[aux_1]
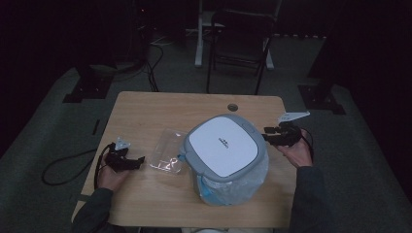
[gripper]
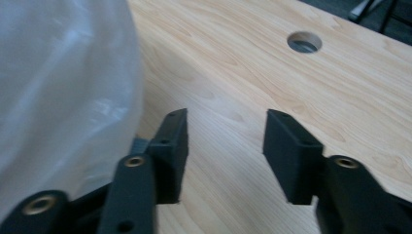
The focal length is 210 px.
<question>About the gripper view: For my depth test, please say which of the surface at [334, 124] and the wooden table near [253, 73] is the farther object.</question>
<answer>The wooden table near [253, 73].</answer>
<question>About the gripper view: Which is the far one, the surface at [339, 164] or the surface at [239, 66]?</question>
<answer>The surface at [239, 66].</answer>
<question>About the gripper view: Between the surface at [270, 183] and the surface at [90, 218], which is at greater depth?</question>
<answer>The surface at [270, 183].</answer>
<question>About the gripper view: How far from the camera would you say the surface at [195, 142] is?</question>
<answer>24.2 centimetres.</answer>
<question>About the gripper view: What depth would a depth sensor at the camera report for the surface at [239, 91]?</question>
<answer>27.3 centimetres.</answer>
